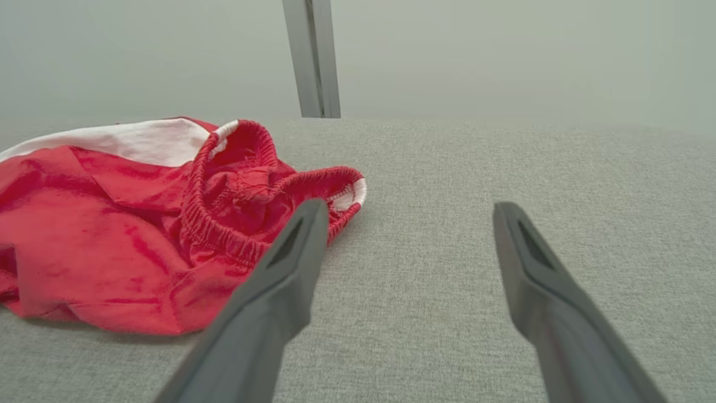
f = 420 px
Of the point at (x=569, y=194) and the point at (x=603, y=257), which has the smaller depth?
The point at (x=603, y=257) is nearer the lens.
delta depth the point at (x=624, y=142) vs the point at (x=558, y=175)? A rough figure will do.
Just about 5 centimeters.
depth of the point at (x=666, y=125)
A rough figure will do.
Depth: 71 centimeters.
